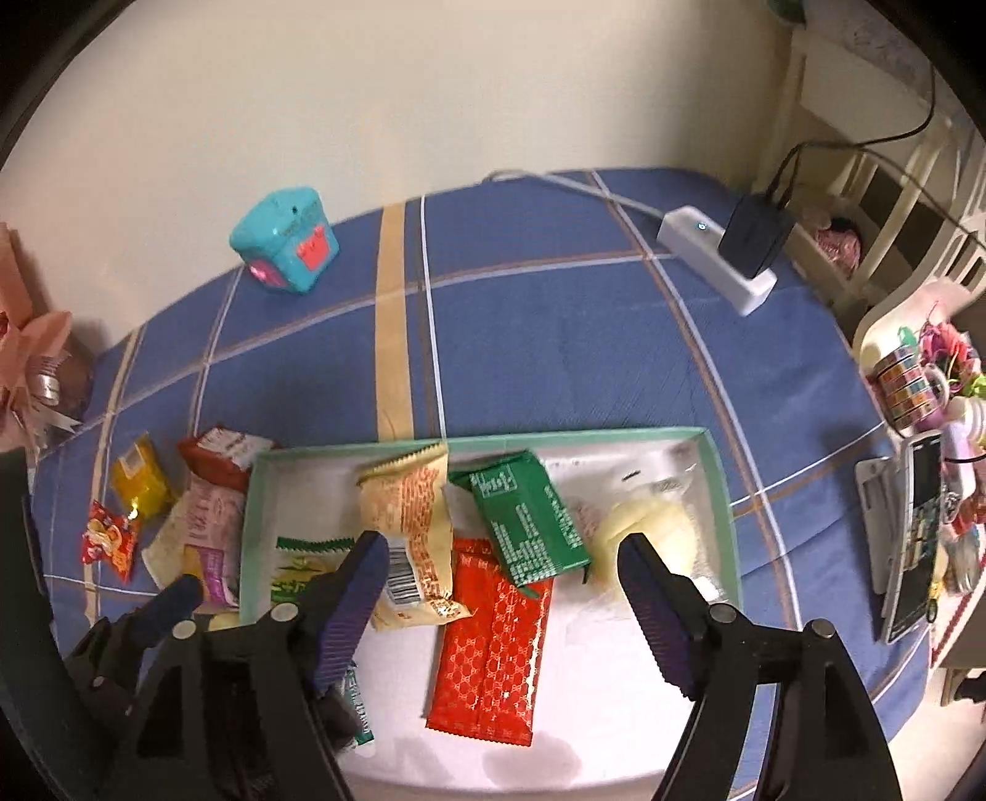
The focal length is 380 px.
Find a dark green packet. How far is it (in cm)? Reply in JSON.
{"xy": [535, 538], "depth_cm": 17.9}
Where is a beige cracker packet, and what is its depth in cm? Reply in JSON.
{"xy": [402, 501], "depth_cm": 18.6}
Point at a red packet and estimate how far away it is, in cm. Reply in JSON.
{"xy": [491, 652], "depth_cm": 18.0}
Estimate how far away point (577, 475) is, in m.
0.226
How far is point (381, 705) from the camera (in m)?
0.179
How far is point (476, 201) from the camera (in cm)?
34.6
